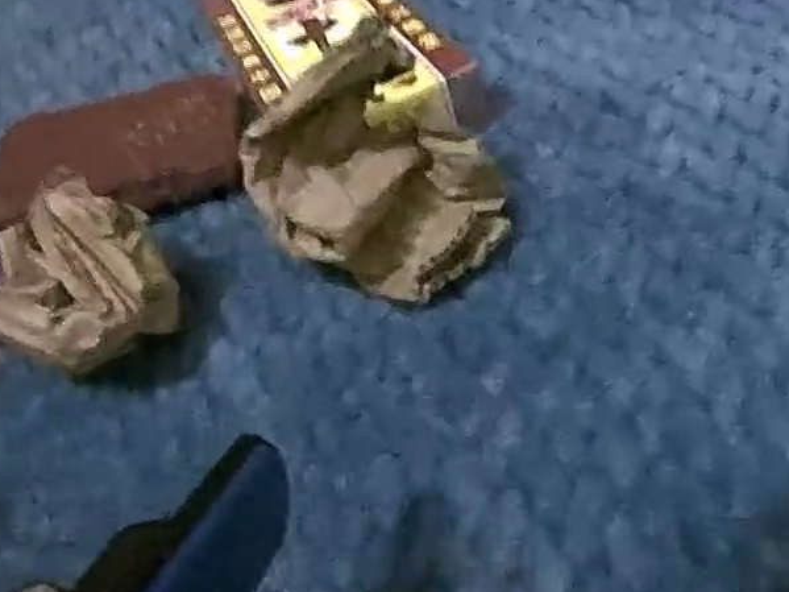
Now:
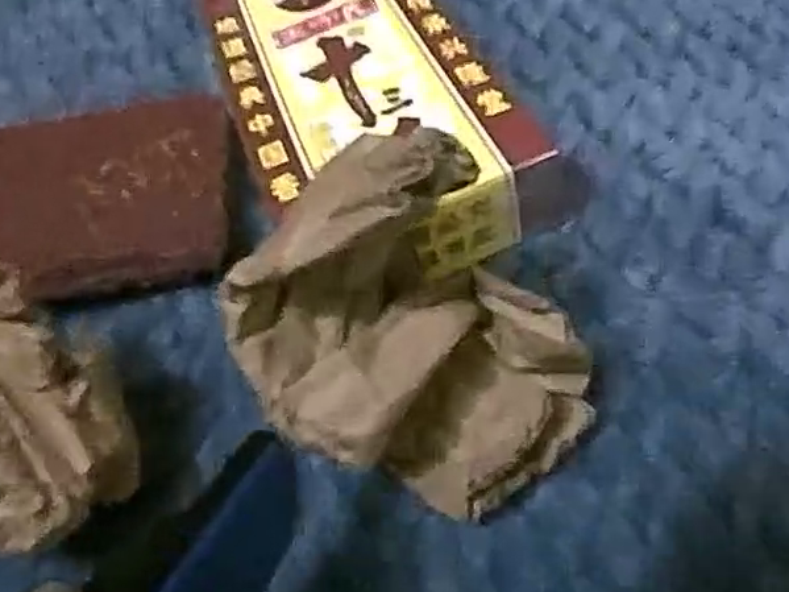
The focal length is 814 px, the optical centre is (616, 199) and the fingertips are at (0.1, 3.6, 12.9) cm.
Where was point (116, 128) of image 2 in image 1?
[146, 99]
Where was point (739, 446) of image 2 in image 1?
[622, 241]
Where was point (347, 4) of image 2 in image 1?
out of view
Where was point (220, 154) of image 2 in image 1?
[230, 106]
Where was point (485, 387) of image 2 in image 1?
[429, 213]
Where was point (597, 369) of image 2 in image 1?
[512, 200]
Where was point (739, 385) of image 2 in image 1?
[621, 203]
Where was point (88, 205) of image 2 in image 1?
[130, 147]
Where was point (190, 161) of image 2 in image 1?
[207, 112]
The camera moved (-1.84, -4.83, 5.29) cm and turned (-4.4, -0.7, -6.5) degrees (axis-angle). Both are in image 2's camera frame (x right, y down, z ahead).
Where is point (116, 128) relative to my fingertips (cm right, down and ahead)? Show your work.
In image 1: (146, 99)
Lens distortion: too large to triangulate
Depth by eye ~ 17.2 cm
Right of the camera ~ -12.3 cm
Down from the camera ~ -1.7 cm
Offset = (right, down, depth) - fingertips = (-12.3, -1.7, 17.2) - (0.1, 3.6, 12.9) = (-12.4, -5.3, 4.3) cm
Between the fingers? no
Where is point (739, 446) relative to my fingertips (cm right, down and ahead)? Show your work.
In image 1: (622, 241)
Lens distortion: small
With the camera's turn undone = (622, 241) rotated by (4.4, 0.7, 6.5) degrees = (631, 180)
Disparity in y = 180 - 446 = -266 px
Pixels from centre = 180 - 199 = -19 px
Depth = (focal length * move down - pixels from centre * move ahead) / disparity = (814 * (-4.83) - (-19) * 5.29) / (-266) = (-3931.62 - (-100.51)) / (-266) = -3831.11 / (-266) = 14.4 cm
Right of the camera ~ 2.3 cm
Down from the camera ~ 4.5 cm
Offset = (right, down, depth) - fingertips = (2.3, 4.5, 14.4) - (0.1, 3.6, 12.9) = (2.2, 0.9, 1.5) cm
Between the fingers? maybe
